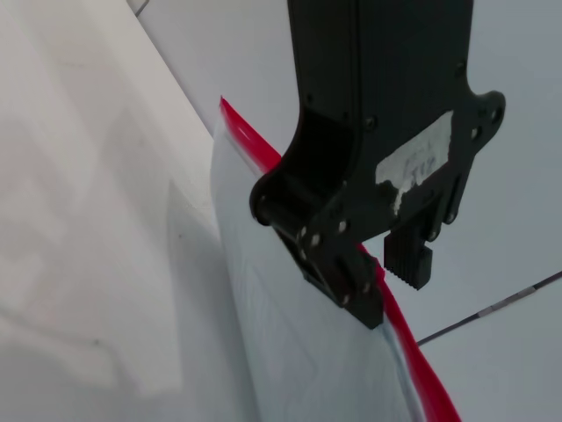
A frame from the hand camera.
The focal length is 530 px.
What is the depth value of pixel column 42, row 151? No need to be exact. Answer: 35 cm
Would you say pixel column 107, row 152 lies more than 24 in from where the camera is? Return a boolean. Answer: false
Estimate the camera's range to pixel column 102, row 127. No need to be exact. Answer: 40 cm
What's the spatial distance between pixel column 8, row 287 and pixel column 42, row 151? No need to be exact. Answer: 10 cm
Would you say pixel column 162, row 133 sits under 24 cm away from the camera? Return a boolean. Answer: false
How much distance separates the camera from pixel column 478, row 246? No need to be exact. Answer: 39 cm
